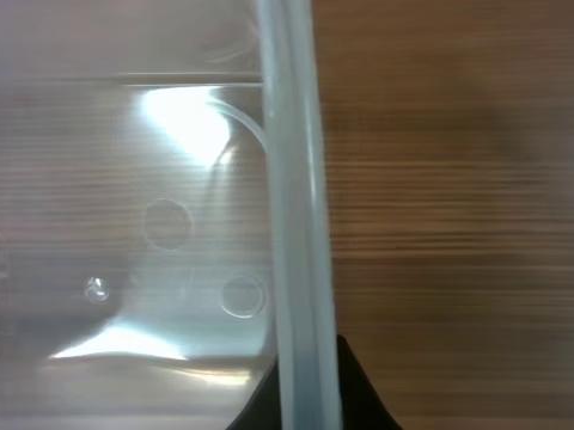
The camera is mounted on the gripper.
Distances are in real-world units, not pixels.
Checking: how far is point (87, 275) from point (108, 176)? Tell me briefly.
The distance is about 4.6 centimeters.
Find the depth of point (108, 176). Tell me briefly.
About 16.7 centimeters from the camera.
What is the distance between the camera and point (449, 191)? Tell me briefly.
Roughly 15.1 centimeters.
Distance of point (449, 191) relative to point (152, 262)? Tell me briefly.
About 12.8 centimeters apart.
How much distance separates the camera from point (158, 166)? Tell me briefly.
I'd estimate 16.3 centimeters.
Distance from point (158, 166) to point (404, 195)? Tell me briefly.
~10.1 centimeters
